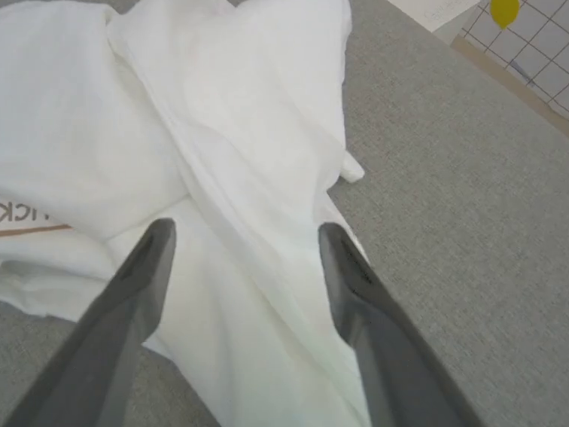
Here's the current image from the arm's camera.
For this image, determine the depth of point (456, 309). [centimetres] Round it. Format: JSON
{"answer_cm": 18}
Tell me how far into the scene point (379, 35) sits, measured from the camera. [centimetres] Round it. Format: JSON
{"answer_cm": 25}
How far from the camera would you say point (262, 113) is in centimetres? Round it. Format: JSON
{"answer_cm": 15}
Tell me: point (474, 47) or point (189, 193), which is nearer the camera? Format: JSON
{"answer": "point (189, 193)"}
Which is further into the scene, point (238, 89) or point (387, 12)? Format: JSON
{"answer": "point (387, 12)"}
